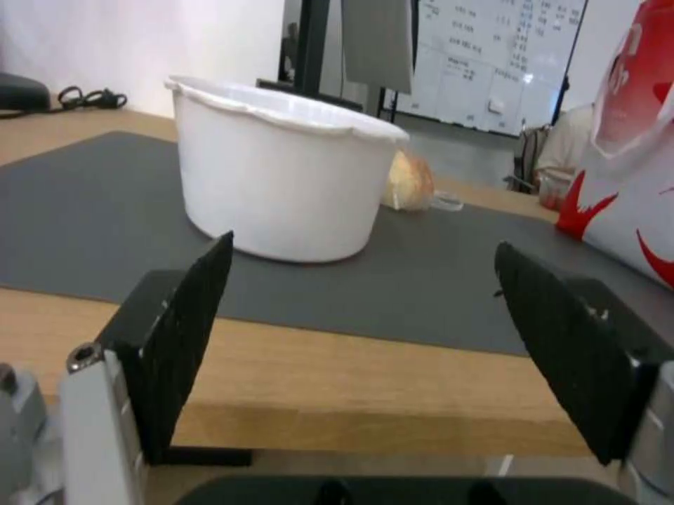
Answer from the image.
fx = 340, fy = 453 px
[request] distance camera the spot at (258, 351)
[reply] About 0.207 metres from the camera.
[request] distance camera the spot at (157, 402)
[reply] About 0.081 metres from the camera.
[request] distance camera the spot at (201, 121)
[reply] About 0.252 metres from the camera.
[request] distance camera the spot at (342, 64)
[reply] About 2.700 metres from the camera.
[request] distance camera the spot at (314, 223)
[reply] About 0.277 metres from the camera.
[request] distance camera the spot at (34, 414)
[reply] About 0.071 metres from the camera.
